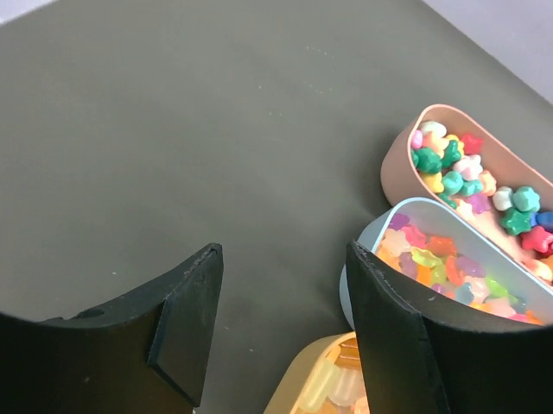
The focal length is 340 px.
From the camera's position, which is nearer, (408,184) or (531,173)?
(408,184)

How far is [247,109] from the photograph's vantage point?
259mm

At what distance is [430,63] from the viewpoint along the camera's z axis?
37.2 centimetres

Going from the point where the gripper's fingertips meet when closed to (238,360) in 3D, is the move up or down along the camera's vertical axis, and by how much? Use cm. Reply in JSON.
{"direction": "down", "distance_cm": 6.7}

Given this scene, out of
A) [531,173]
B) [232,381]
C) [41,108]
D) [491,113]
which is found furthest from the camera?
[491,113]

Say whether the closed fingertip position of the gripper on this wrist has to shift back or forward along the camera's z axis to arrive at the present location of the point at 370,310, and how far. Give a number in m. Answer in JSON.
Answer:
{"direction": "back", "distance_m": 0.042}

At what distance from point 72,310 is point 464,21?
55.7cm

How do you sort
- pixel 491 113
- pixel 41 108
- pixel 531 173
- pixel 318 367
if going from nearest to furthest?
pixel 318 367 → pixel 41 108 → pixel 531 173 → pixel 491 113

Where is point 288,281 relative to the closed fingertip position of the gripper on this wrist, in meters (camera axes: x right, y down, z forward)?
(0.004, 0.028, 0.066)

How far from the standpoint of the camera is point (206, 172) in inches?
8.93

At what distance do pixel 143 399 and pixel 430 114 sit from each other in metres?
0.282

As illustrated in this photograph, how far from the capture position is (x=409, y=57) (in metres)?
0.363

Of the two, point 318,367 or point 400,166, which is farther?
point 400,166

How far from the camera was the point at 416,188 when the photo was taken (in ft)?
0.775

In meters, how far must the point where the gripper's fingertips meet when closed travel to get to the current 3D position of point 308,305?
0.080

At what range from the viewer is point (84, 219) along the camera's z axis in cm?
19.0

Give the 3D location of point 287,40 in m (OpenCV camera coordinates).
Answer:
(0.006, -0.153, 0.307)

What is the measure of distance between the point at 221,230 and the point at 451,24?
41.3cm

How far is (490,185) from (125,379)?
12.56 inches

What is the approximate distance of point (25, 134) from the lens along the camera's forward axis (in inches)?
7.75

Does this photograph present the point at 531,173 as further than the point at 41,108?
Yes

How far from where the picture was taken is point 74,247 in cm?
18.2

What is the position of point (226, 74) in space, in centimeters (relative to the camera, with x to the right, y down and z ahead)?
(-4.3, -10.6, 26.7)

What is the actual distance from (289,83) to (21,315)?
0.791 ft

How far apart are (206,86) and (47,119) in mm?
108

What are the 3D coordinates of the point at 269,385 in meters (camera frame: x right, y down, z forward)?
(-0.007, 0.100, 0.188)

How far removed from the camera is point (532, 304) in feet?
0.809
